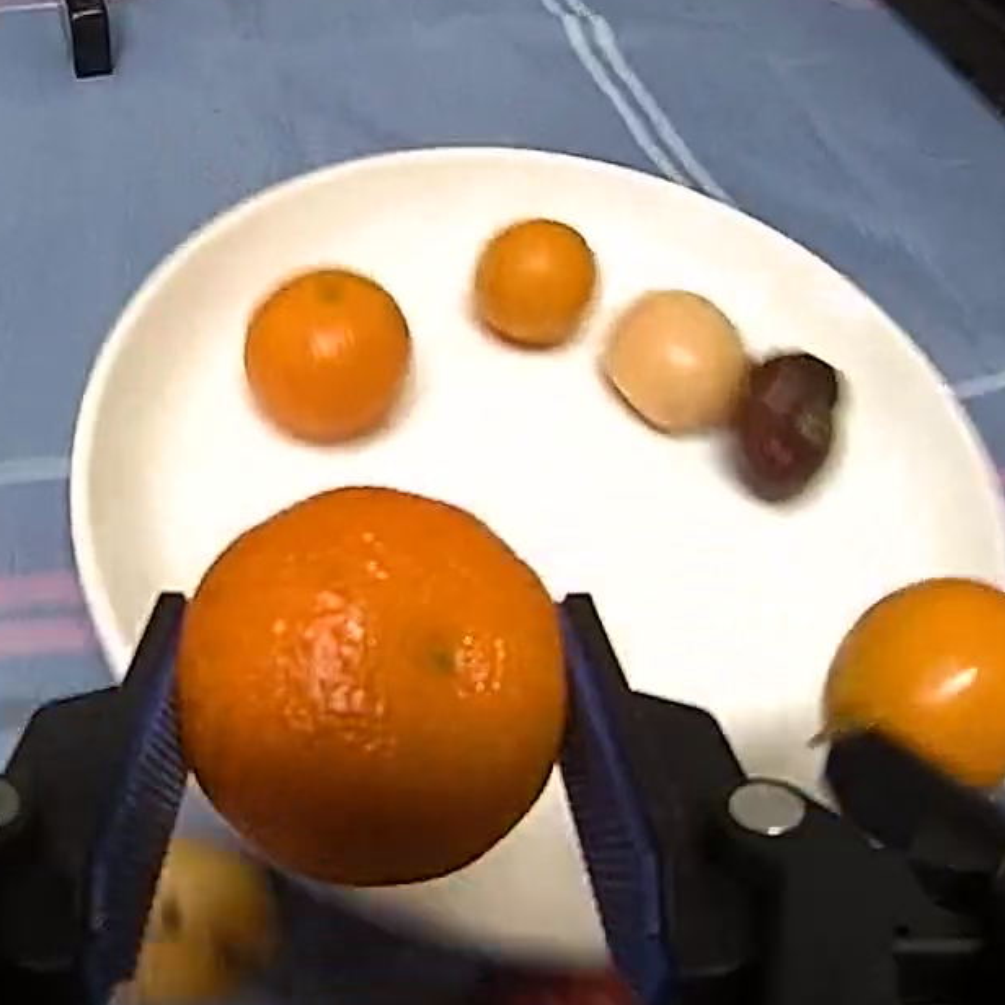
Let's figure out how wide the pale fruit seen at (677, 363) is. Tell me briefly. Probably around 4.5 cm.
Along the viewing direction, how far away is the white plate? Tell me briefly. The white plate sits about 26.8 cm away.
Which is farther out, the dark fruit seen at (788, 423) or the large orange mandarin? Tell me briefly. The dark fruit is further.
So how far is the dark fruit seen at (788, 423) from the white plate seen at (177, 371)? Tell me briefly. I get 16.9 cm.
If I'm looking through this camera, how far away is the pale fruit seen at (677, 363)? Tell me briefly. Looks like 27.9 cm.
